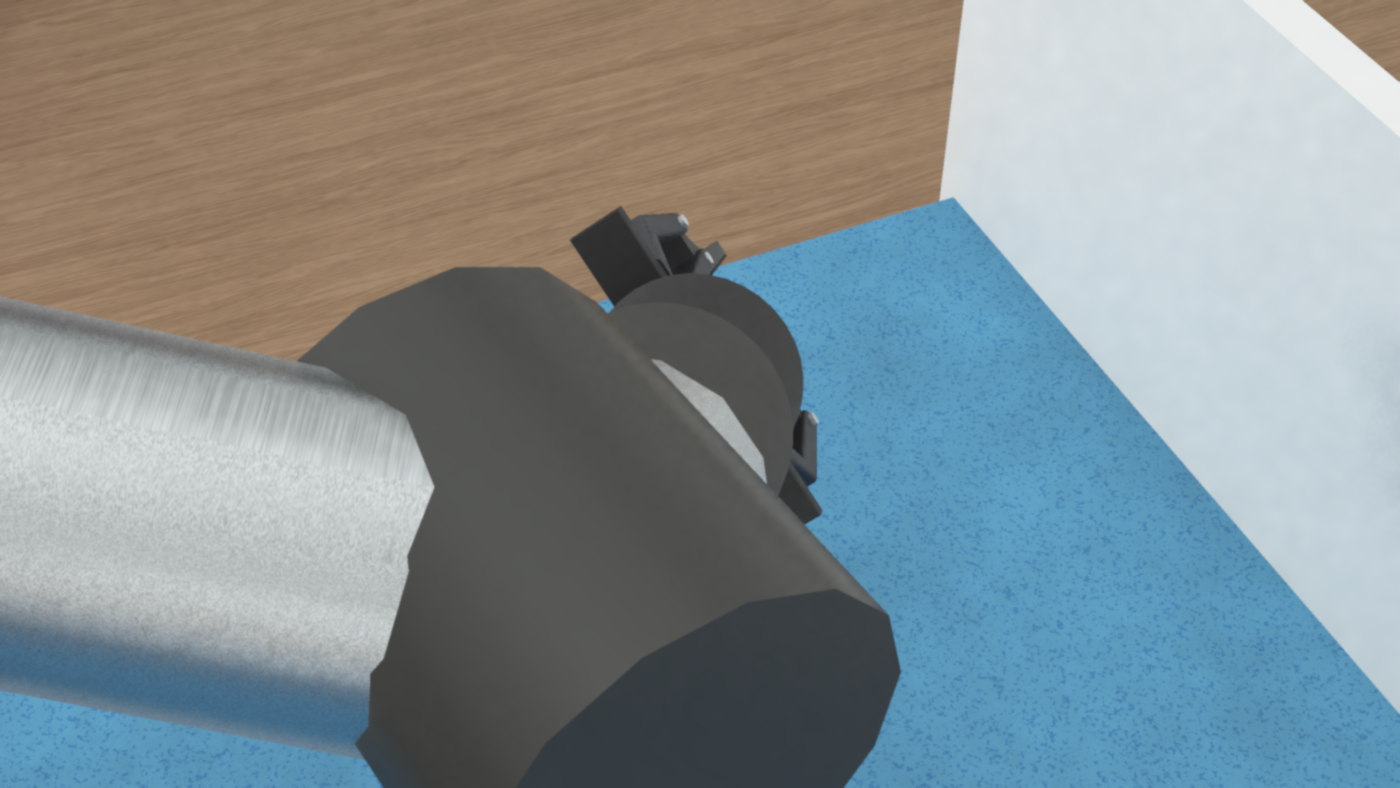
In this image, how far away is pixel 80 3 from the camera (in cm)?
250.7

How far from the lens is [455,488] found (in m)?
0.394

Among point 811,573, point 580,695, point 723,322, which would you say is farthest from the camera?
point 723,322

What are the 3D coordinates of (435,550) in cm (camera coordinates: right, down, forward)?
(-5.1, 3.0, 38.8)

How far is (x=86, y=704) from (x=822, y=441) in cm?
51.3

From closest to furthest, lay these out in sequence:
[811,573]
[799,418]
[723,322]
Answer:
[811,573] < [723,322] < [799,418]

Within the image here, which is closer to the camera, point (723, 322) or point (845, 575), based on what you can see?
point (845, 575)

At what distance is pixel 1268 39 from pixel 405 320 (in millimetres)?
428

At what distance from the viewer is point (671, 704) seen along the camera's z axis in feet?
1.234

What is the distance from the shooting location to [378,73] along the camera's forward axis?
7.903 feet

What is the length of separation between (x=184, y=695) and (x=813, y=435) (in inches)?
12.42

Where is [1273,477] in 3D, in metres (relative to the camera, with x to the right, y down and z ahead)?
(0.233, 0.034, 0.815)

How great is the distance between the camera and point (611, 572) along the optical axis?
0.375 meters

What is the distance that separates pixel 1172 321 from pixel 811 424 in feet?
0.785

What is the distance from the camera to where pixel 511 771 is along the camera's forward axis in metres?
0.364

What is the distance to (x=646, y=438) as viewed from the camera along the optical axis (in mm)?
405

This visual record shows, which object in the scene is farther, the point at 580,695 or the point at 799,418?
the point at 799,418

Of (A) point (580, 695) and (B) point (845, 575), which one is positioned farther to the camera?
(B) point (845, 575)

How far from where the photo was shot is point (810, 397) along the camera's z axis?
2.965ft

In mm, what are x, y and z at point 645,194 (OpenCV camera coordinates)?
(-61, -224, 2251)

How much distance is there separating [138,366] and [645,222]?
0.260 meters

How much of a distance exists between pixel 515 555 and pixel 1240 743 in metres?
0.471

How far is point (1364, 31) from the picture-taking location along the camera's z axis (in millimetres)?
2494
